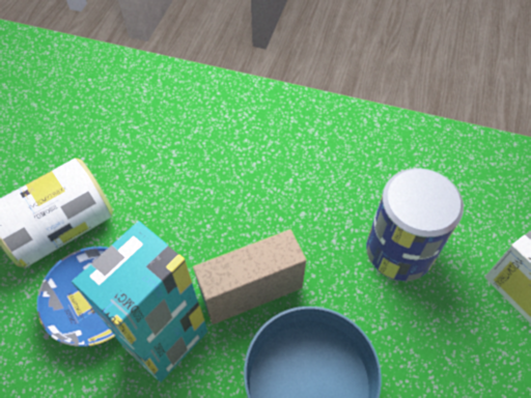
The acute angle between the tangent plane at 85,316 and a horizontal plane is 0 deg.
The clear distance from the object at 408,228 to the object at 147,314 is 19 centimeters.
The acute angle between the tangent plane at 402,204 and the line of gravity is 90 deg.
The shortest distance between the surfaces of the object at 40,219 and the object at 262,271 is 13 centimeters.
